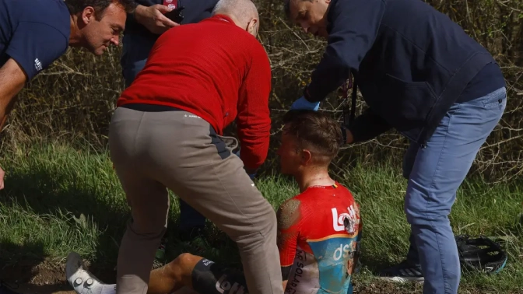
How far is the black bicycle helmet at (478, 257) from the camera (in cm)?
952.3
